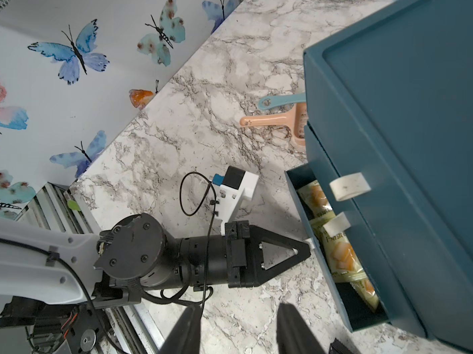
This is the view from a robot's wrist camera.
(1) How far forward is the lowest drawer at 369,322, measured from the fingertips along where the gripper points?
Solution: Still 89 mm.
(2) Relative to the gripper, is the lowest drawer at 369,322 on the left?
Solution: No
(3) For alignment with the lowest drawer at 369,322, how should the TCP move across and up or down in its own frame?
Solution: Go 139 mm right and 127 mm down.
